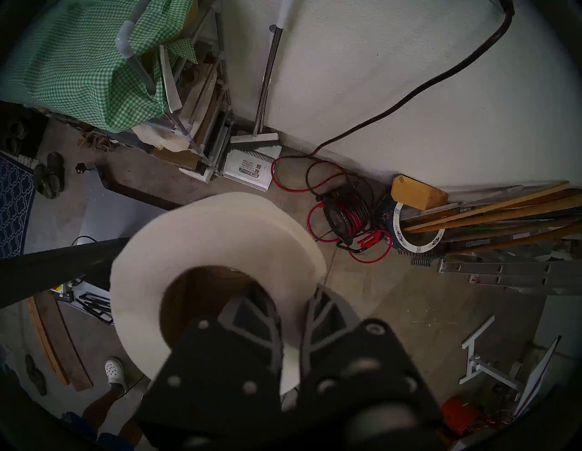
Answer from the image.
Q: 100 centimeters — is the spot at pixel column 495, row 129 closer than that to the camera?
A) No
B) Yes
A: B)
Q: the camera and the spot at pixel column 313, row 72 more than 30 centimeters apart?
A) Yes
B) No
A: A)
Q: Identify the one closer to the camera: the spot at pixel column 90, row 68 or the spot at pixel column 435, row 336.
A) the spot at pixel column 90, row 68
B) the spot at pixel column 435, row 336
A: A)
